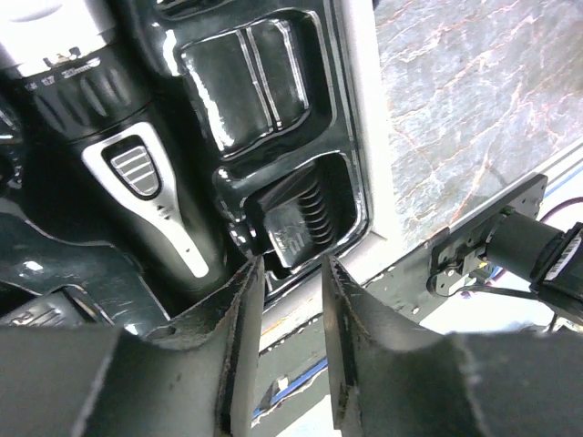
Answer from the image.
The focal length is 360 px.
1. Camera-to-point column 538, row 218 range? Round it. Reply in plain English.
Relative to the camera, point column 538, row 218 sits at a depth of 49 cm.
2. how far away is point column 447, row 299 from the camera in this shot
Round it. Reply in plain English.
Measured from the camera, point column 447, row 299 is 42 cm away.
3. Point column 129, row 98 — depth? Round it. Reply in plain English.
The camera sees point column 129, row 98 at a depth of 11 cm.
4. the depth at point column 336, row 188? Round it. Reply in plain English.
Measured from the camera, point column 336, row 188 is 18 cm away.
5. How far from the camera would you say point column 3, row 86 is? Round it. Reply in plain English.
The camera is separated from point column 3, row 86 by 10 cm.
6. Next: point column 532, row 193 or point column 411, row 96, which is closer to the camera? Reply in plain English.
Looking at point column 532, row 193 and point column 411, row 96, what sits nearer the lens is point column 411, row 96.
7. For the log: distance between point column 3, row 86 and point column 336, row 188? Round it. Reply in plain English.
A straight line from point column 3, row 86 to point column 336, row 188 would be 13 cm long.
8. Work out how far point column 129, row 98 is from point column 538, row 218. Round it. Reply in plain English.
The Euclidean distance from point column 129, row 98 to point column 538, row 218 measures 54 cm.
